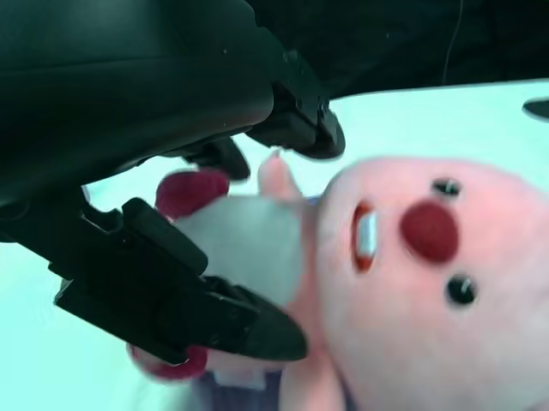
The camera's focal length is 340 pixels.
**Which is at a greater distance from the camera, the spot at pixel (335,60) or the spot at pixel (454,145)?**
The spot at pixel (335,60)

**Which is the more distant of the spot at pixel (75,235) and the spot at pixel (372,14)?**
The spot at pixel (372,14)

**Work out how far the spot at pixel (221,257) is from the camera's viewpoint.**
132 mm

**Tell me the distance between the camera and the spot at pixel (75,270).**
76 mm

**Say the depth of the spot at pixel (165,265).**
87 mm

